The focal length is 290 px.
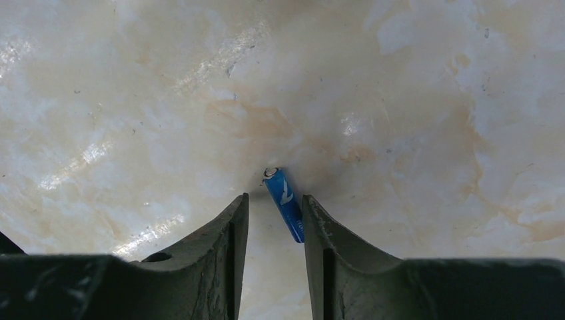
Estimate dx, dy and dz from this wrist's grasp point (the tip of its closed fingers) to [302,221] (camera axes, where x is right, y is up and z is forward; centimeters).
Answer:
(1.4, -1.1, 0.3)

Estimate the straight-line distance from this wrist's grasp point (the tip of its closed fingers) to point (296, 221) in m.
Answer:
0.015

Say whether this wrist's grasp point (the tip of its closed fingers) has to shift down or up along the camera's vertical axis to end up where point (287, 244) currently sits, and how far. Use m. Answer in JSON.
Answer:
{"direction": "down", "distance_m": 0.027}

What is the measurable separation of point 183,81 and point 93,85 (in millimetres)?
44

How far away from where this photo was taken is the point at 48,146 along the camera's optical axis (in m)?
0.149

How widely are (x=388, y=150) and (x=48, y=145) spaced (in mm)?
174

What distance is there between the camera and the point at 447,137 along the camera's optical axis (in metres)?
0.135

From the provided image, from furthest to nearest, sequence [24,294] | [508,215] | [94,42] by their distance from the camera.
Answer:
[508,215] → [94,42] → [24,294]

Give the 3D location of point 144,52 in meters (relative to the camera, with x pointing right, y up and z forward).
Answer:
(-0.061, 0.049, 0.127)

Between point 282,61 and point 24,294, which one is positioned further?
point 282,61

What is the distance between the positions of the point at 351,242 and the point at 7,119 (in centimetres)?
17.6

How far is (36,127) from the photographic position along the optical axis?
14.5cm

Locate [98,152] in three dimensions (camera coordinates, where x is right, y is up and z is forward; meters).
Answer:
(-0.096, 0.005, 0.149)

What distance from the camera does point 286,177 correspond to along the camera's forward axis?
0.148 m

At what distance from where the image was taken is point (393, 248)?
163mm

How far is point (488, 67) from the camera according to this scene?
0.397ft

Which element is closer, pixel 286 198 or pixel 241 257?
pixel 241 257

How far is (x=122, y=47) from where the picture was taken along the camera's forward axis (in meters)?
0.127

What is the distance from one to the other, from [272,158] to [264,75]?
0.131 ft

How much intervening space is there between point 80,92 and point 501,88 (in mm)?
193

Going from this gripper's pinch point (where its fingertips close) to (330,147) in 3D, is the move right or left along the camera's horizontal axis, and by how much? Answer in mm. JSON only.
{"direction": "right", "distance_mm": 27}

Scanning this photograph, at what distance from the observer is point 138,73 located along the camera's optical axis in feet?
0.429

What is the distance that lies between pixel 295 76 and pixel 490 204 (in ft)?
0.392

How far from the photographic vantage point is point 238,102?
13.4 centimetres

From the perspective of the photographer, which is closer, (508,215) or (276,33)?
(276,33)

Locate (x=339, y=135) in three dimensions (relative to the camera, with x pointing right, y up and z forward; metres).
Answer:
(0.027, 0.013, 0.137)

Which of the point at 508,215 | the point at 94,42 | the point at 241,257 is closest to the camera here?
the point at 241,257
